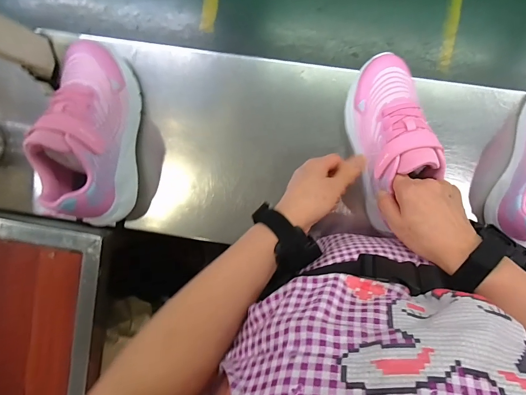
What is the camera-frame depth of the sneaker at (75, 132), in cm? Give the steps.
Opposite edges: (86, 39), (78, 218)
True span across the view ≈ 23.3 cm
Span in pixels = √((86 - 78)² + (218 - 39)²) = 179 px
Focal length ≈ 320 px
Distance from the camera = focal length · true span / span in pixels = 320 · 23.3 / 179 = 41.7 cm
